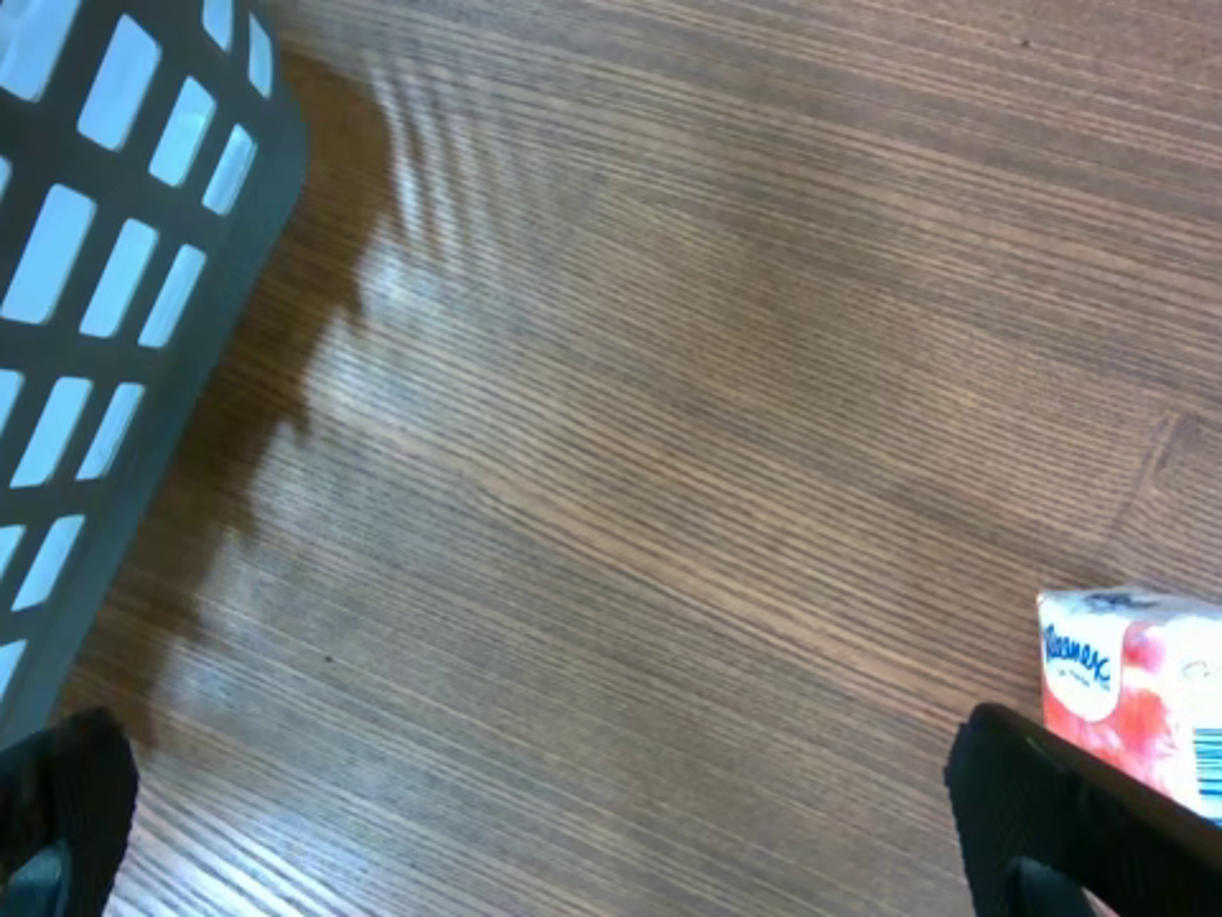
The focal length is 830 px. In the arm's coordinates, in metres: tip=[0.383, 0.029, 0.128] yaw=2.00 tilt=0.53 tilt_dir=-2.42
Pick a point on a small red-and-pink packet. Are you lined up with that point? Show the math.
Small red-and-pink packet: at (1174, 673)
Going straight down, the gripper lands at: (626, 607)
Error right in the picture ≈ 0.113 m
Error up in the picture ≈ -0.003 m
Picture right, in the arm's axes = (cos(yaw), sin(yaw)) = (cos(2.00), sin(2.00)) = (-0.416, 0.909)
Picture up, in the arm's axes = (-sin(yaw), cos(yaw)) = (-0.909, -0.416)
Move = error right · picture right + error up · picture up = 0.113 · (-0.416, 0.909) + (-0.003) · (-0.909, -0.416) = (-0.044, 0.104) m
New position = tip + move = (0.383, 0.029) + (-0.044, 0.104) = (0.339, 0.133) m
Length of the move = √((-0.044)² + 0.104²) = 0.113 m
Lined up (within 0.02 m)? 0.113 ≥ 0.02, so no
